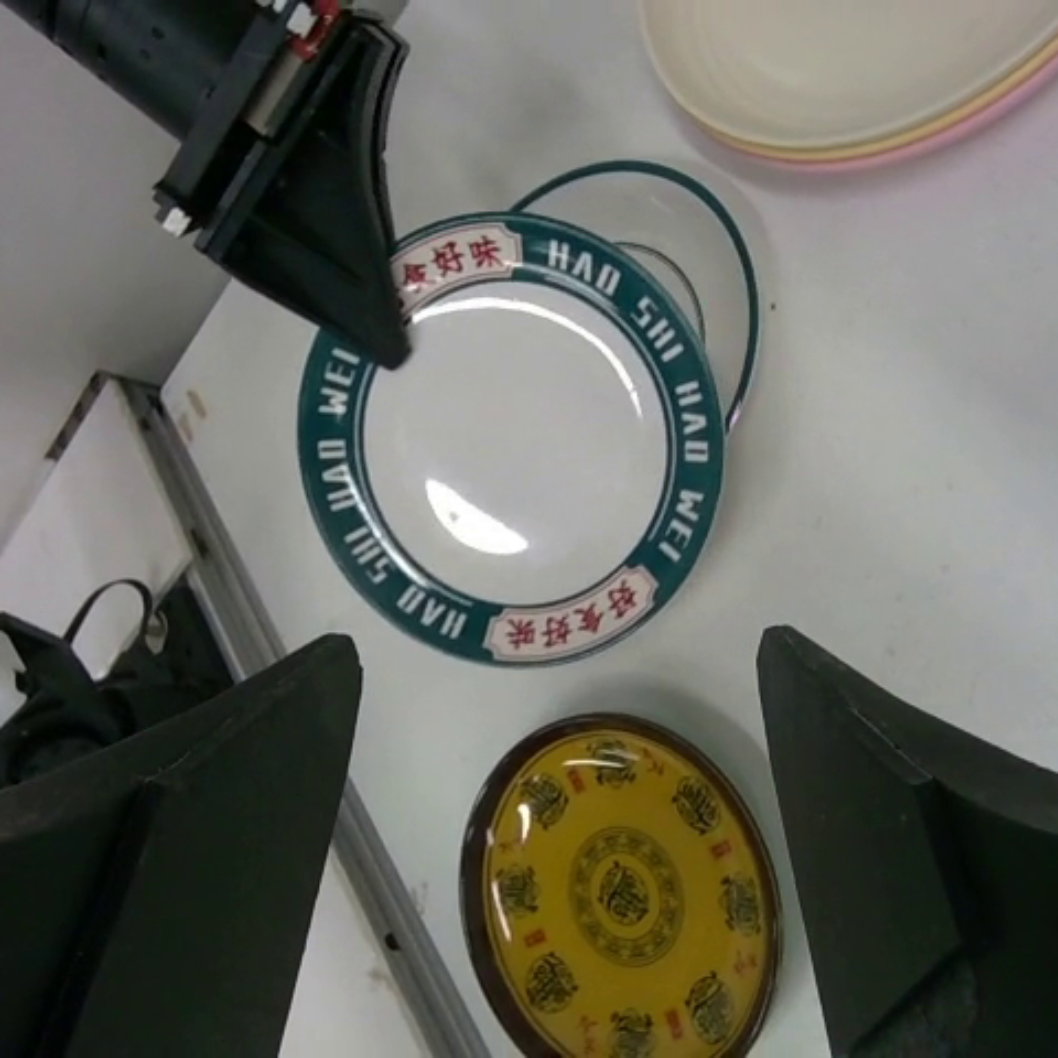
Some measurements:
### Panning which way, right or left, would be sensible if you want the cream plate at pixel (796, 76) centred in the shot? Answer in JSON.
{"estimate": "right"}

### To put the cream plate at pixel (796, 76) at the image centre by sliding the object itself, should it move right or left? Answer in JSON.
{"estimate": "left"}

